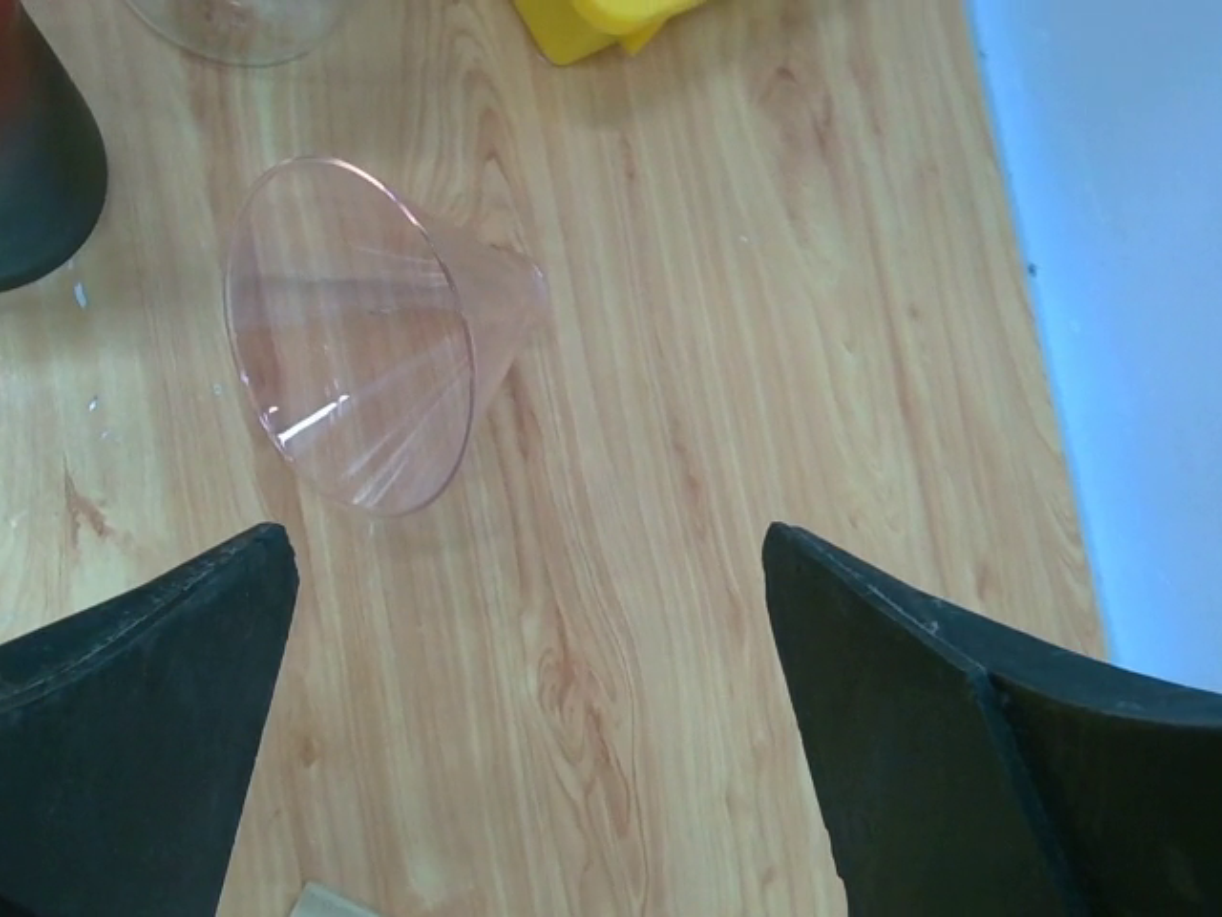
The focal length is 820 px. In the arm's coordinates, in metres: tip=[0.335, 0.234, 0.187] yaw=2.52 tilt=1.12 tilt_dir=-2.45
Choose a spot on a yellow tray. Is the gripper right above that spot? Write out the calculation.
Yellow tray: pixel (577, 39)
Going straight down, the gripper lands at: (316, 577)
Offset right in the image: about 0.090 m
Offset up in the image: about 0.222 m
Image right, in the arm's axes = (cos(yaw), sin(yaw)) = (cos(2.52), sin(2.52)) = (-0.813, 0.582)
Image up, in the arm's axes = (-sin(yaw), cos(yaw)) = (-0.582, -0.813)
Move = offset right * image right + offset up * image up = 0.090 * (-0.813, 0.582) + 0.222 * (-0.582, -0.813) = (-0.202, -0.128) m
Target = tip + move = (0.335, 0.234) + (-0.202, -0.128) = (0.133, 0.106) m
Distance to move = sqrt((-0.202)^2 + (-0.128)^2) = 0.239 m
Lined up (within 0.02 m)? 0.239 >= 0.02, so no
